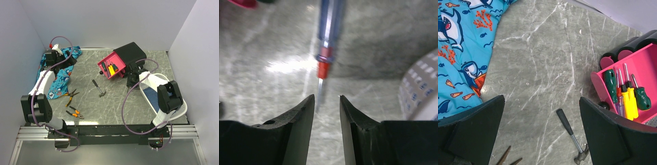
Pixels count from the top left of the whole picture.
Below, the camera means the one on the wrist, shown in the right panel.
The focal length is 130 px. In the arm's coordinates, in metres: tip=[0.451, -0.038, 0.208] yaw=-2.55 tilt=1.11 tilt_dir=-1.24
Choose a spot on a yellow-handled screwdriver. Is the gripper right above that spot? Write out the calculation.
Yellow-handled screwdriver: at (630, 105)
Spot straight below the gripper: (508, 102)
Offset right in the image: about 0.285 m
Offset up in the image: about -0.005 m
Image right, in the arm's axes = (cos(yaw), sin(yaw)) = (cos(-2.55), sin(-2.55)) = (-0.830, -0.558)
Image up, in the arm's axes = (-sin(yaw), cos(yaw)) = (0.558, -0.830)
Move = offset right * image right + offset up * image up = 0.285 * (-0.830, -0.558) + (-0.005) * (0.558, -0.830) = (-0.239, -0.155) m
New position = tip + move = (0.451, -0.038) + (-0.239, -0.155) = (0.212, -0.193) m
Distance to move = sqrt((-0.239)^2 + (-0.155)^2) = 0.285 m
Lined up (within 0.02 m)? 0.285 >= 0.02, so no
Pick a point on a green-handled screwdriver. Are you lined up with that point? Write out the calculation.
Green-handled screwdriver: at (610, 86)
Spot straight below the gripper: (508, 102)
Offset right in the image: about 0.217 m
Offset up in the image: about 0.041 m
Image right, in the arm's axes = (cos(yaw), sin(yaw)) = (cos(-2.55), sin(-2.55)) = (-0.830, -0.558)
Image up, in the arm's axes = (-sin(yaw), cos(yaw)) = (0.558, -0.830)
Move = offset right * image right + offset up * image up = 0.217 * (-0.830, -0.558) + 0.041 * (0.558, -0.830) = (-0.157, -0.155) m
New position = tip + move = (0.451, -0.038) + (-0.157, -0.155) = (0.294, -0.193) m
Distance to move = sqrt((-0.157)^2 + (-0.155)^2) = 0.221 m
Lined up (within 0.02 m)? 0.221 >= 0.02, so no
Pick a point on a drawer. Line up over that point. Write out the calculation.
Drawer: at (643, 61)
Spot straight below the gripper: (508, 102)
Offset right in the image: about 0.321 m
Offset up in the image: about 0.110 m
Image right, in the arm's axes = (cos(yaw), sin(yaw)) = (cos(-2.55), sin(-2.55)) = (-0.830, -0.558)
Image up, in the arm's axes = (-sin(yaw), cos(yaw)) = (0.558, -0.830)
Move = offset right * image right + offset up * image up = 0.321 * (-0.830, -0.558) + 0.110 * (0.558, -0.830) = (-0.205, -0.270) m
New position = tip + move = (0.451, -0.038) + (-0.205, -0.270) = (0.246, -0.308) m
Distance to move = sqrt((-0.205)^2 + (-0.270)^2) = 0.339 m
Lined up before moving (within 0.02 m)? 0.339 >= 0.02, so no
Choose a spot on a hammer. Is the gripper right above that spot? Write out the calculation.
Hammer: at (566, 123)
Spot straight below the gripper: (508, 102)
Offset right in the image: about 0.161 m
Offset up in the image: about -0.054 m
Image right, in the arm's axes = (cos(yaw), sin(yaw)) = (cos(-2.55), sin(-2.55)) = (-0.830, -0.558)
Image up, in the arm's axes = (-sin(yaw), cos(yaw)) = (0.558, -0.830)
Move = offset right * image right + offset up * image up = 0.161 * (-0.830, -0.558) + (-0.054) * (0.558, -0.830) = (-0.164, -0.045) m
New position = tip + move = (0.451, -0.038) + (-0.164, -0.045) = (0.287, -0.083) m
Distance to move = sqrt((-0.164)^2 + (-0.045)^2) = 0.170 m
Lined up (within 0.02 m)? 0.170 >= 0.02, so no
